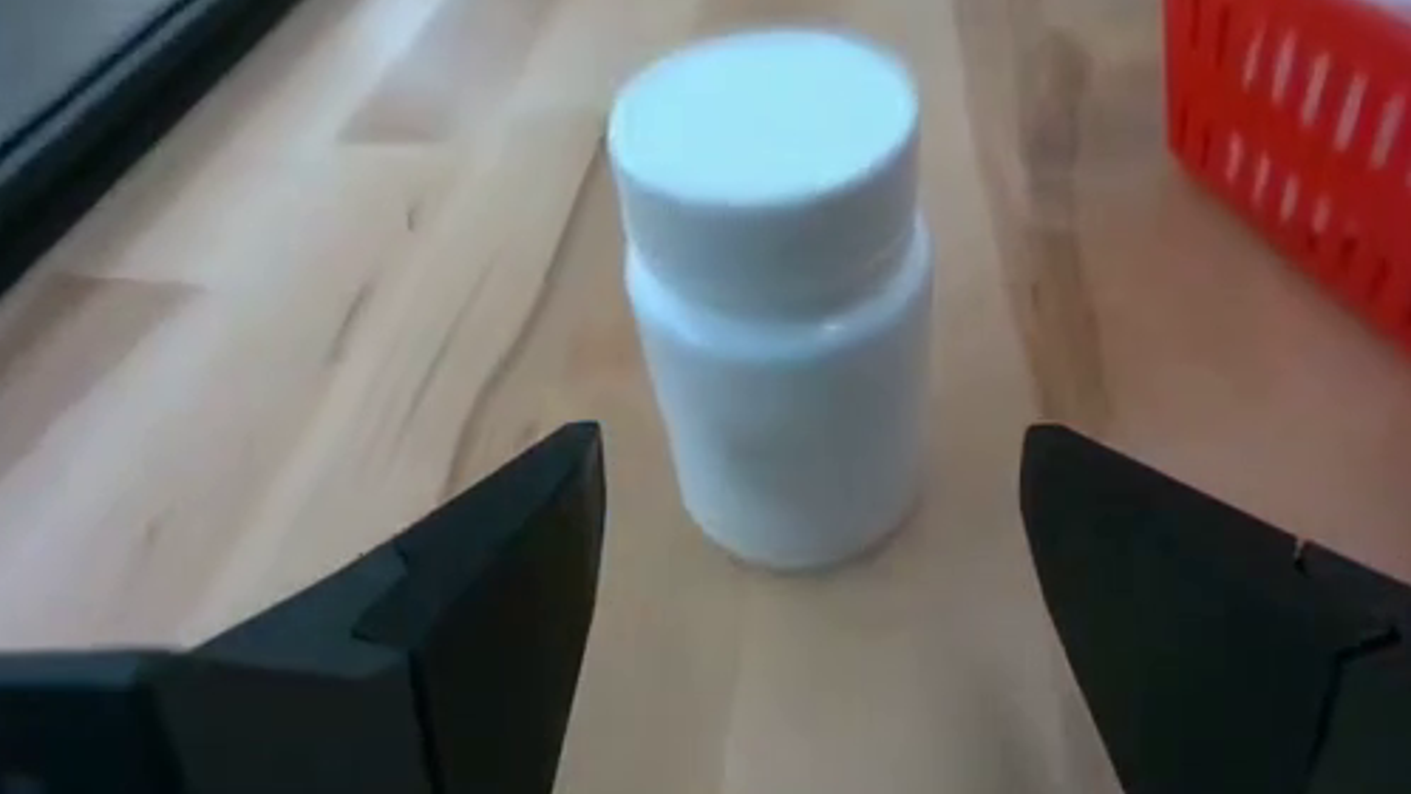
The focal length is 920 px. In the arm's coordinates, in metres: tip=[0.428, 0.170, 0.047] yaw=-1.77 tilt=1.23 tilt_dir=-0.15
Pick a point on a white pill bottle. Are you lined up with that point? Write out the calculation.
White pill bottle: at (766, 123)
Where the gripper would land, going straight down: (838, 629)
Gap right in the image ~ -0.002 m
Gap up in the image ~ 0.019 m
Image right, in the arm's axes = (cos(yaw), sin(yaw)) = (cos(-1.77), sin(-1.77)) = (-0.198, -0.980)
Image up, in the arm's axes = (-sin(yaw), cos(yaw)) = (0.980, -0.198)
Move = gap right * image right + gap up * image up = -0.002 * (-0.198, -0.980) + 0.019 * (0.980, -0.198) = (0.019, -0.002) m
Target = tip + move = (0.428, 0.170) + (0.019, -0.002) = (0.447, 0.168) m
Distance to move = sqrt(0.019**2 + (-0.002)**2) = 0.019 m
Lined up (within 0.02 m)? 0.019 < 0.02, so yes
